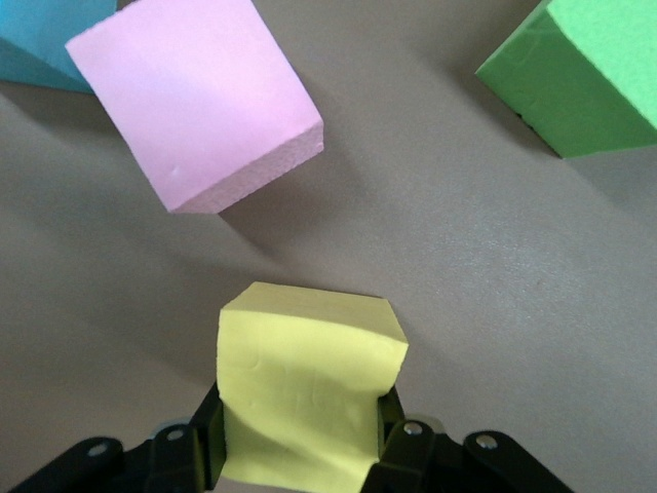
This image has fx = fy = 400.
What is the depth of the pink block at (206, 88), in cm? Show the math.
Real size ≈ 5.8 cm
Edges: (125, 139), (277, 45)
Apparent size = √((277 − 125)² + (139 − 45)²) = 179 px
Depth = focal length × real size ÷ apparent size = 400 × 5.8 ÷ 179 = 13.0 cm
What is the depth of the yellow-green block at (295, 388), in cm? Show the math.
Real size ≈ 5.3 cm
Edges: (218, 378), (375, 399)
Apparent size = √((375 − 218)² + (399 − 378)²) = 158 px
Depth = focal length × real size ÷ apparent size = 400 × 5.3 ÷ 158 = 13.4 cm
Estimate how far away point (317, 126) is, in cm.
13.2
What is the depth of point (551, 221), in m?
0.190
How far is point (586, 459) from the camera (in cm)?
19.8
